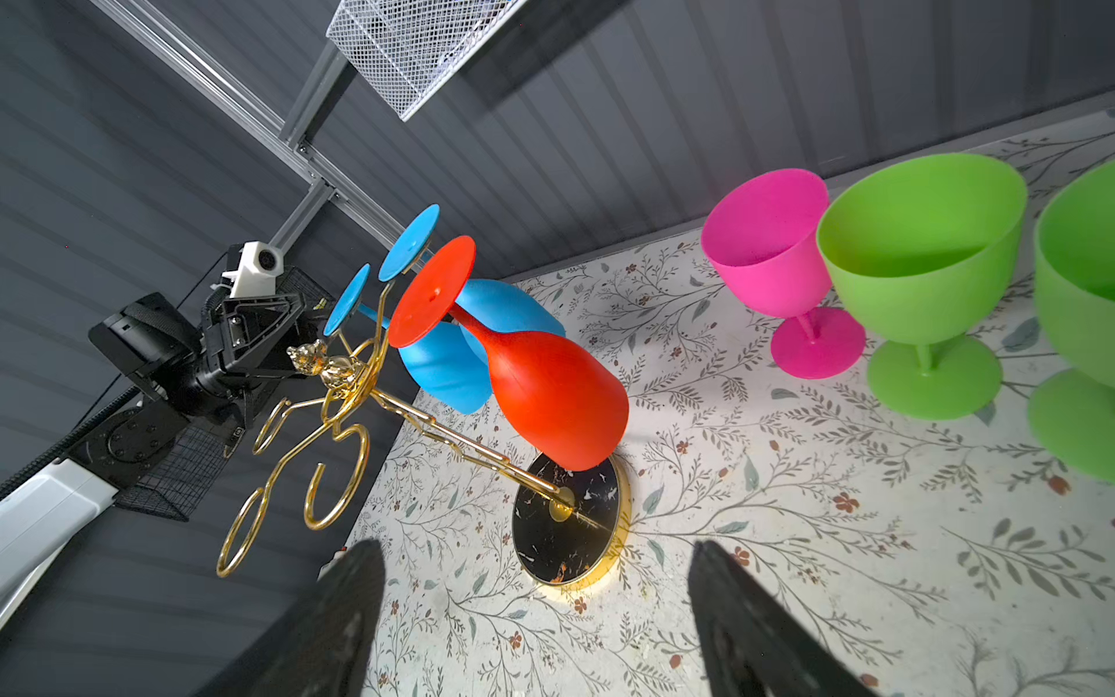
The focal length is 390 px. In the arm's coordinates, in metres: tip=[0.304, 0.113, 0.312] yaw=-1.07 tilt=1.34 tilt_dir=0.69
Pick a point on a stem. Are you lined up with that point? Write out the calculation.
Stem: at (927, 364)
Where the gripper would land if it went straight down: (812, 693)
Error right in the image ≈ 0.164 m
Error up in the image ≈ 0.164 m
Image right, in the arm's axes = (cos(yaw), sin(yaw)) = (cos(-1.07), sin(-1.07)) = (0.480, -0.877)
Image up, in the arm's axes = (-sin(yaw), cos(yaw)) = (0.877, 0.480)
Move = error right × image right + error up × image up = 0.164 × (0.480, -0.877) + 0.164 × (0.877, 0.480) = (0.223, -0.065) m
Target = tip + move = (0.304, 0.113) + (0.223, -0.065) = (0.527, 0.048) m
Distance to move = √(0.223² + (-0.065)²) = 0.232 m
Lined up (within 0.02 m)? 0.232 ≥ 0.02, so no
